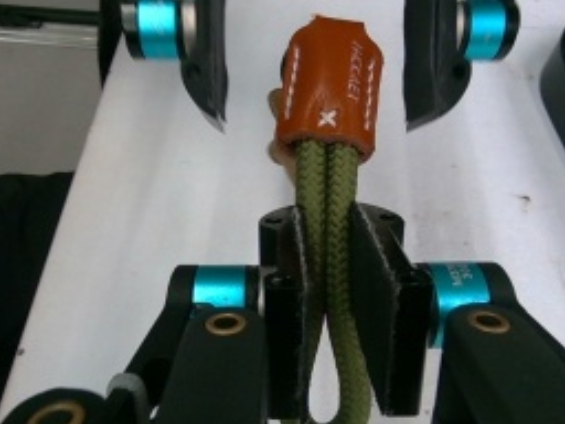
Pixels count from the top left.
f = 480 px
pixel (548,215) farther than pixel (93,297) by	0.042 meters
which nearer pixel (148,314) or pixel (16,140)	Pixel (148,314)
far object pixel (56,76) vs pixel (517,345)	Pixel (56,76)
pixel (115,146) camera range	0.289 meters
